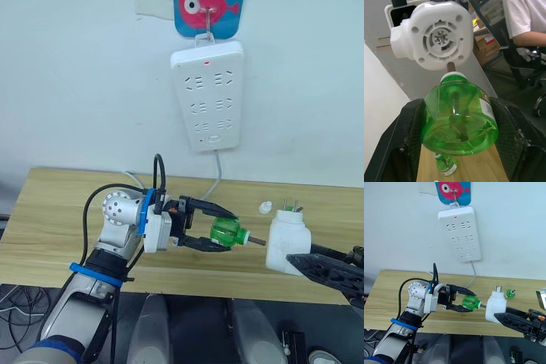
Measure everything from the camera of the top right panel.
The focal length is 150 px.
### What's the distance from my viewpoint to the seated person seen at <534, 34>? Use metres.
0.815 metres

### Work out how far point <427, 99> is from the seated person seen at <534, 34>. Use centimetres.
89.7 centimetres

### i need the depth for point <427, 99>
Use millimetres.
90 millimetres

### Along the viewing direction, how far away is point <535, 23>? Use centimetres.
83.9 centimetres

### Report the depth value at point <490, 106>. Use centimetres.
8.5 centimetres

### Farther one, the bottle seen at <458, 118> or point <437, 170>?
point <437, 170>

